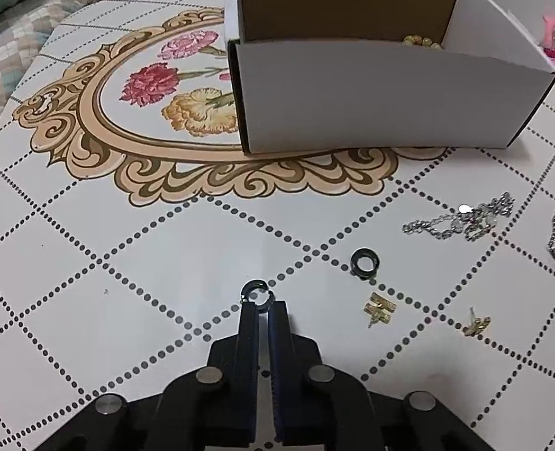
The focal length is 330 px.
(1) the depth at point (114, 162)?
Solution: 0.173 m
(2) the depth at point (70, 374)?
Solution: 0.120 m
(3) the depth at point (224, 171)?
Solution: 0.169 m
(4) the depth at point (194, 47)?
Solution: 0.223 m
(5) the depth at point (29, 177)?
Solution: 0.171 m
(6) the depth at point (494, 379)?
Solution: 0.119 m
